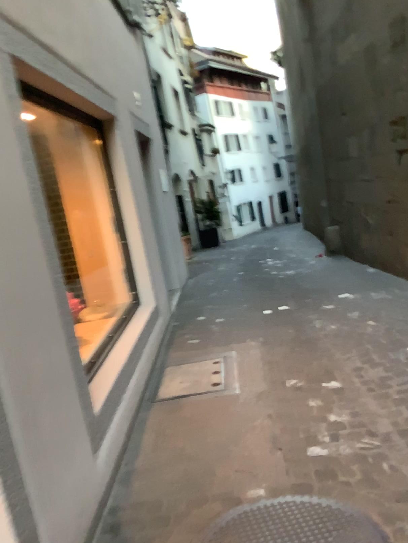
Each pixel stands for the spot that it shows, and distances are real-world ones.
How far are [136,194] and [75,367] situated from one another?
2.81 m

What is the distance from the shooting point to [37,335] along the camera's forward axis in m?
1.97

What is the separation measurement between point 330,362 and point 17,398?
2538 mm

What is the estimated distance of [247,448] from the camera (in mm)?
2751

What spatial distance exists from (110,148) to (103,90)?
2.09ft

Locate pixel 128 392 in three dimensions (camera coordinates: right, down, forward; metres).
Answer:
(-0.45, 0.73, 3.19)

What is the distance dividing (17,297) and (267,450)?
152 cm

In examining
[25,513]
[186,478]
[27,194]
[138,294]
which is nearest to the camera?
[25,513]

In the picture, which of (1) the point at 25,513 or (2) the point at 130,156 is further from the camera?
(2) the point at 130,156

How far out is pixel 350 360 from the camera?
3.74m

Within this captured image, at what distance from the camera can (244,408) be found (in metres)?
3.24

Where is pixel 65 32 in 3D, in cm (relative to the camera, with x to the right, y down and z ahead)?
(-82, -141, 312)

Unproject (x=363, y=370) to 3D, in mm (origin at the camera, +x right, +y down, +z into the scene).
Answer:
(1038, 645, 3519)

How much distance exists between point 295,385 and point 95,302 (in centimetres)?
172

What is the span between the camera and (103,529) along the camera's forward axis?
2.24 m

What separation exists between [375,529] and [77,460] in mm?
1166

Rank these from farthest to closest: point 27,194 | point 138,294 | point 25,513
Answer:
point 138,294 > point 27,194 > point 25,513

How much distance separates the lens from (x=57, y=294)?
2247 millimetres

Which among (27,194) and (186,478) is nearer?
(27,194)

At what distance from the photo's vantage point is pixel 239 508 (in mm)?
2248

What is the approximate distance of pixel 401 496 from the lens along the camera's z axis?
7.08 ft

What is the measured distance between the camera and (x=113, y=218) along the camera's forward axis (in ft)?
15.4

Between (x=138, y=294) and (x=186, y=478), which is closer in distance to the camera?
(x=186, y=478)
